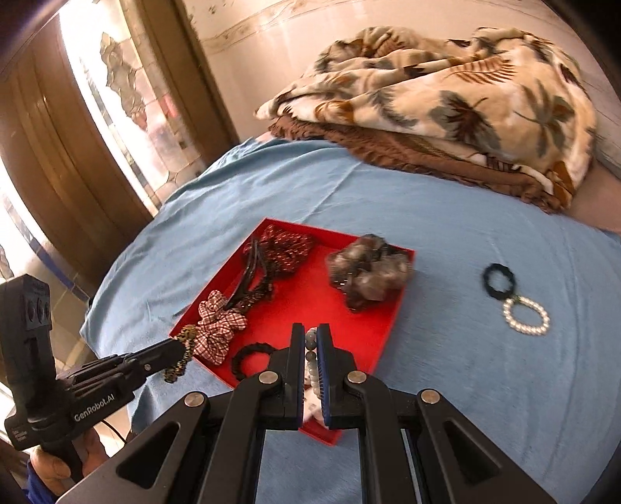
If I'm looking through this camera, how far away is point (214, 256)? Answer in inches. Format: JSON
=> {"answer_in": 15.5}
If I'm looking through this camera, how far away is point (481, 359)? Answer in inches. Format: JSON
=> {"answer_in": 7.6}
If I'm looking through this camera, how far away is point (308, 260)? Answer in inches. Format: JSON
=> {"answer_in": 13.2}
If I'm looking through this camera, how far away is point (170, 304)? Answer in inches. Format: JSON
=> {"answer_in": 13.4}
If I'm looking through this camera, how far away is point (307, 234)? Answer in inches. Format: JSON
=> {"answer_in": 13.4}
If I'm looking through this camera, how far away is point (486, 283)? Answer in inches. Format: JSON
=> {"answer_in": 9.6}
